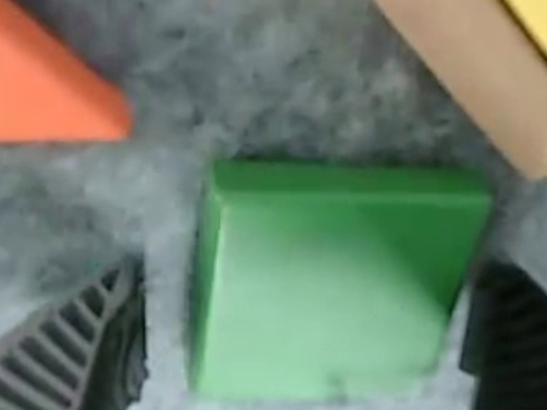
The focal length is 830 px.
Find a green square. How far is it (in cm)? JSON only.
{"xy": [331, 271], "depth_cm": 10.7}
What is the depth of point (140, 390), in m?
0.116
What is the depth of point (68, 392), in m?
0.094
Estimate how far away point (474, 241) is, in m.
0.108
